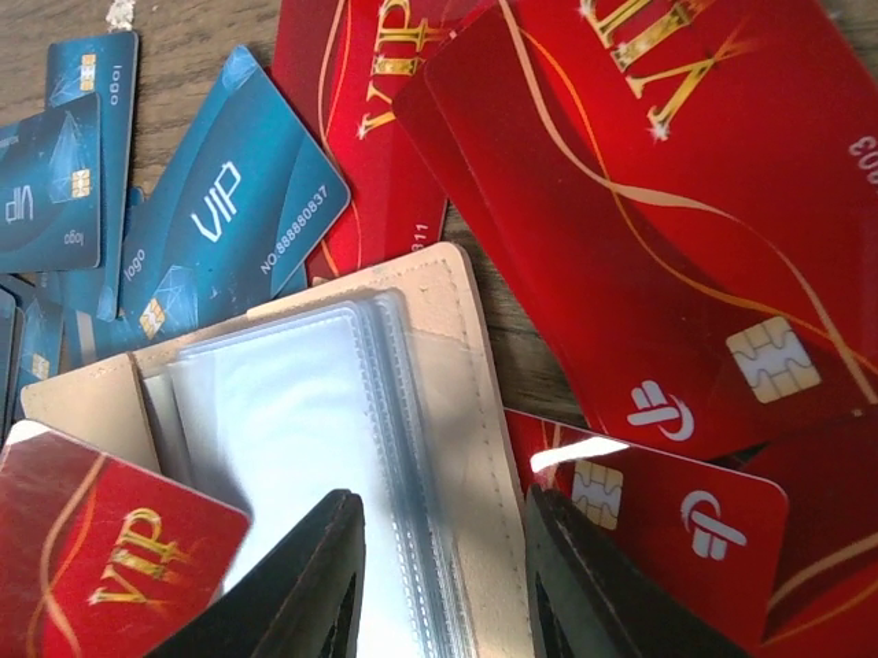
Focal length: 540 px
In the camera image, does the red card at (x=110, y=576) fail to be on the gripper's right?
1) yes
2) no

1

I want to add a text label beside the red card at (x=110, y=576) on its side facing the gripper. Should it go to the left or right of the red card at (x=110, y=576)?
1) left
2) right

2

